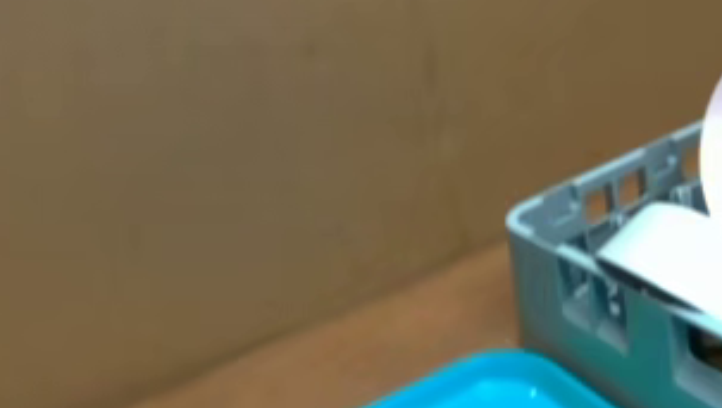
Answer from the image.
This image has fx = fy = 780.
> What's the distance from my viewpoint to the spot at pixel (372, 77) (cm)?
64.6 cm
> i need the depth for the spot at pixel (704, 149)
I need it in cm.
54.9 cm
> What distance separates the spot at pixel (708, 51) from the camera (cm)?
77.5 cm
